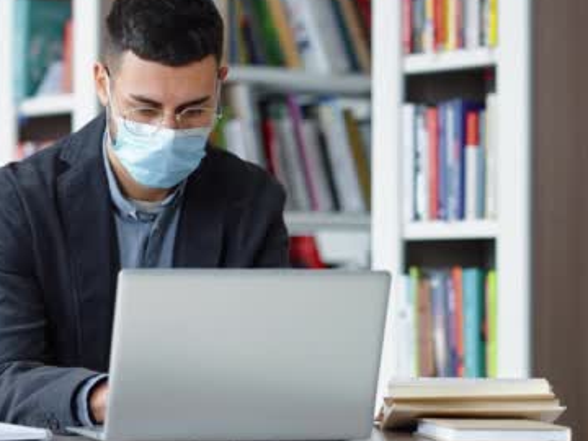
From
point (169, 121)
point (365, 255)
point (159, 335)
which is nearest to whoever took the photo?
point (159, 335)

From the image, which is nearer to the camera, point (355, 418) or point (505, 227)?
point (355, 418)

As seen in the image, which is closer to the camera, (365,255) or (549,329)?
(549,329)

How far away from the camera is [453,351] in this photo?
3698mm

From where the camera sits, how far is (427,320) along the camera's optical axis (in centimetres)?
373

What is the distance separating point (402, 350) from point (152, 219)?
1243 millimetres

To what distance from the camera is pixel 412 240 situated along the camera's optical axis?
3.83 meters

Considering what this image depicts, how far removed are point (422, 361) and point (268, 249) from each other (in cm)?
116

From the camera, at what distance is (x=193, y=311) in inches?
78.0

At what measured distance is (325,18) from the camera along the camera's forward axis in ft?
16.4

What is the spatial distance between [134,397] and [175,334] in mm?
92

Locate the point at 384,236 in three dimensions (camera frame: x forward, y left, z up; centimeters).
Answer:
(377, -20, -3)

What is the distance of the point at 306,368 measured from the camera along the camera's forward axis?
2053 millimetres

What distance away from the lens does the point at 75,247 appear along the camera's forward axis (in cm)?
252

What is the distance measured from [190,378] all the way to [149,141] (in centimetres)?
56

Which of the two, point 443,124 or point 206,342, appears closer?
point 206,342

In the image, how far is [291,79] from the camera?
189 inches

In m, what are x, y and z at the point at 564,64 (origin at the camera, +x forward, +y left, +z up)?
(3.55, -0.57, 0.33)

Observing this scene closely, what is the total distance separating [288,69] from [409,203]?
1197 millimetres

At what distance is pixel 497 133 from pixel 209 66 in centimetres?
124

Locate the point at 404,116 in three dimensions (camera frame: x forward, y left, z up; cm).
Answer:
(376, -25, 23)

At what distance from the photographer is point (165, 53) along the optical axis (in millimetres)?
2449

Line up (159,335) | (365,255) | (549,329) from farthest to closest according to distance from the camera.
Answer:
(365,255) > (549,329) > (159,335)
